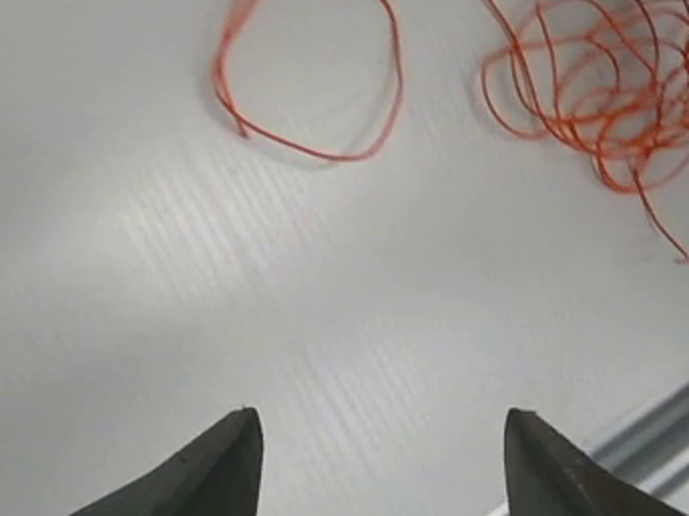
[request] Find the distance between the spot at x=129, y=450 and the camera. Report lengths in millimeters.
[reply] 335
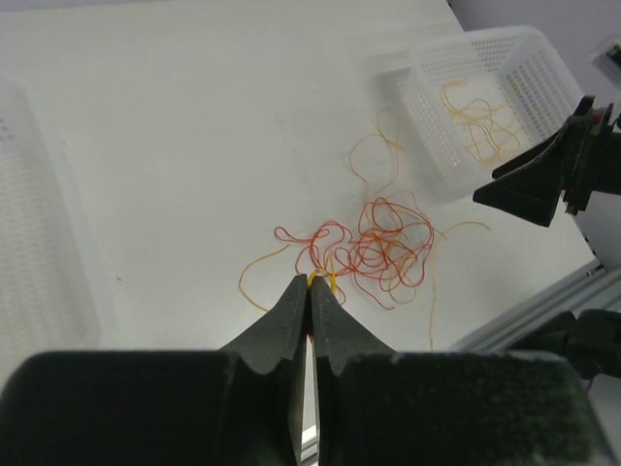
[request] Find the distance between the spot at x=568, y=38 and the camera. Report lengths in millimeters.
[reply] 711
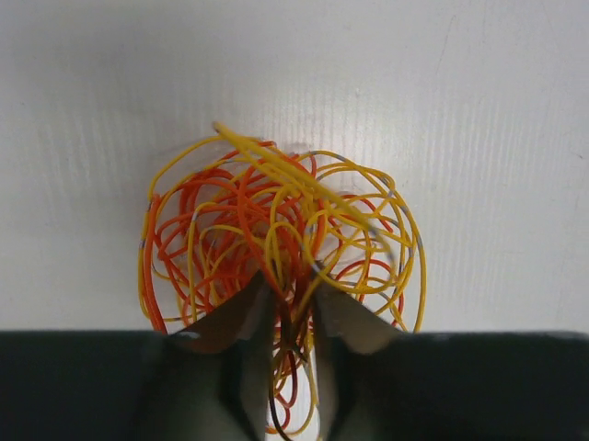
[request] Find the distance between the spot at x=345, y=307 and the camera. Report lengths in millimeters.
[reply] 91
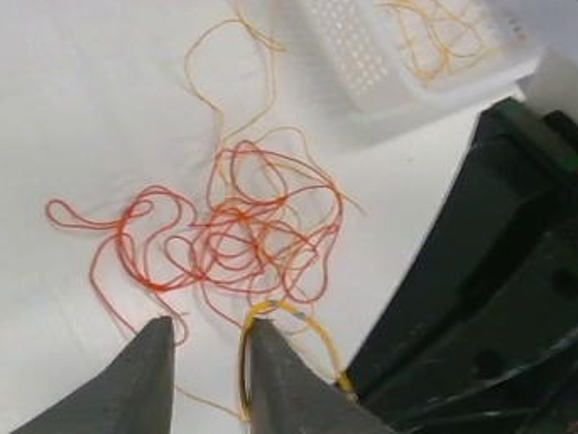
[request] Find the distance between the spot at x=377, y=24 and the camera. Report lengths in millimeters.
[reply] 604
